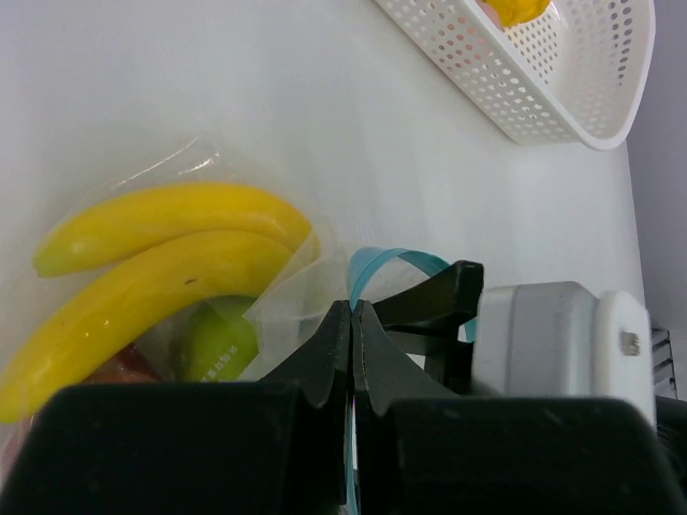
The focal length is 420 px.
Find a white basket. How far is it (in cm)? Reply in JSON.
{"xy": [559, 77], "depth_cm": 48.5}
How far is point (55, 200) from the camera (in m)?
0.236
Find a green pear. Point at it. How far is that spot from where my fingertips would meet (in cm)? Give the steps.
Where the fingertips would meet: pixel (351, 312), depth ~ 14.9 cm
Green pear: pixel (218, 343), depth ~ 22.7 cm
Ahead = object depth - fingertip depth = 22.7 - 14.9 = 7.8 cm
Right of the fingertips ~ -7.2 cm
Down from the fingertips ~ 2.7 cm
Distance = sqrt(ahead**2 + right**2 + down**2) = sqrt(7.8**2 + (-7.2)**2 + 2.7**2) = 11.0 cm
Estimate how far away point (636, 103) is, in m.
0.413
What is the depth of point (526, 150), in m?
0.455
